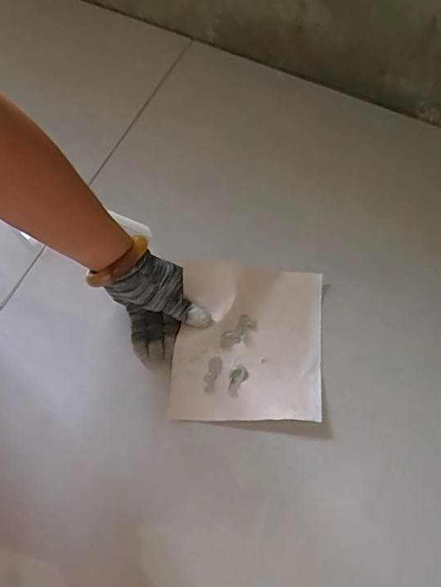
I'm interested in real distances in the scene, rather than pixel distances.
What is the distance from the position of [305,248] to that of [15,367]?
1.490ft

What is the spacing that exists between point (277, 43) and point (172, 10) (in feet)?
0.541

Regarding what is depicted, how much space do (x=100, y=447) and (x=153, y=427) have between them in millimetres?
62

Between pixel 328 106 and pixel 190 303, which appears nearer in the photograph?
pixel 190 303

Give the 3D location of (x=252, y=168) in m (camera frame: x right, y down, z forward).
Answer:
(0.053, -0.197, 0.759)

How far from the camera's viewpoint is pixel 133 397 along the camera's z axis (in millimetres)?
489

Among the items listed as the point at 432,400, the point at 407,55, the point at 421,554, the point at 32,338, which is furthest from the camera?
the point at 407,55

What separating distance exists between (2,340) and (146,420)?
19.5 centimetres

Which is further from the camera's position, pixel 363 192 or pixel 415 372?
pixel 363 192

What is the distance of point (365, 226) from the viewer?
685 mm

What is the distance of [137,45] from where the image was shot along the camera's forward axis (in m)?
0.763

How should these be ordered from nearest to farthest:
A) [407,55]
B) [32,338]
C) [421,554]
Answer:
[421,554], [32,338], [407,55]

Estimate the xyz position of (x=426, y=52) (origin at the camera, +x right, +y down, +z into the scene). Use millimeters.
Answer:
(250, -288, 575)

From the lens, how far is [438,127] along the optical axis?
618mm

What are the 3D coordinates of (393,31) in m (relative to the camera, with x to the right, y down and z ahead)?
(0.206, -0.308, 0.569)

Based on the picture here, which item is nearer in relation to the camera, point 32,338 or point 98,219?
point 98,219

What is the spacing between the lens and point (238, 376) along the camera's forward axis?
492 millimetres

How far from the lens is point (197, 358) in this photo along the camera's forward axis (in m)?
0.503

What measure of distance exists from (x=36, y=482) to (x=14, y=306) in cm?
20.2

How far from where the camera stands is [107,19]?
769 millimetres

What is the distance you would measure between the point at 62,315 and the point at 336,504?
36.7 centimetres

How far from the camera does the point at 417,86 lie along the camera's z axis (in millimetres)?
591

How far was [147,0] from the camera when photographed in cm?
69.9
